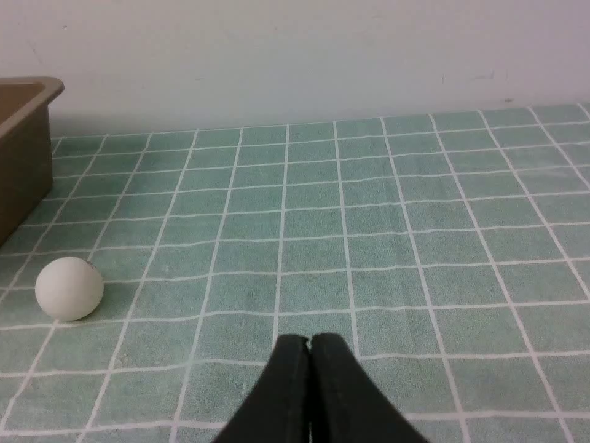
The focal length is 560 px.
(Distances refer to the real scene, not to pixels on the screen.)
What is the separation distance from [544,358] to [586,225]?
13.3cm

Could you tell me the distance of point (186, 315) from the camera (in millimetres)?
352

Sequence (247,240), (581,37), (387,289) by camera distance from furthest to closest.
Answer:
1. (581,37)
2. (247,240)
3. (387,289)

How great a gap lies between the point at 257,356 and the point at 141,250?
145 mm

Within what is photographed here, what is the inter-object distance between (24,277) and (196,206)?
138 millimetres

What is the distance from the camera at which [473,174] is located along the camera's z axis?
45.4cm

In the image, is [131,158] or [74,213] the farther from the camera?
[131,158]

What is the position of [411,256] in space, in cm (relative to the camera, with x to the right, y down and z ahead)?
(7.9, 2.4, 37.7)

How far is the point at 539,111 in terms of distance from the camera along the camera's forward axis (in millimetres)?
530

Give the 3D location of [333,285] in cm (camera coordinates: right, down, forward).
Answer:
(2.5, 4.2, 36.1)

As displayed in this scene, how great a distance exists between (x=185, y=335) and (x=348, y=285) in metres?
0.11

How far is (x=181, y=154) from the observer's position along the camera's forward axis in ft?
1.76

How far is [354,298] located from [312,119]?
28.6cm

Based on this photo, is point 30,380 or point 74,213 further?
point 74,213

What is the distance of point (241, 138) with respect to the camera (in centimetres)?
55.1

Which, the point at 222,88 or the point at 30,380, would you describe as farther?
the point at 222,88

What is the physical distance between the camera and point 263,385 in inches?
3.62

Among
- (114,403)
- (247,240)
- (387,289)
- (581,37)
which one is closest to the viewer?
(114,403)

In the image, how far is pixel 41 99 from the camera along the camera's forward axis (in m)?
0.44

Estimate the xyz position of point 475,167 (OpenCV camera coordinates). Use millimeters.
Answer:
(149, -44, 462)

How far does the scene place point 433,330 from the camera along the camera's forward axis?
32.1 centimetres

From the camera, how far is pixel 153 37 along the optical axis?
1.760 feet

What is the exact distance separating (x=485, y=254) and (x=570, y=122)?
0.701ft
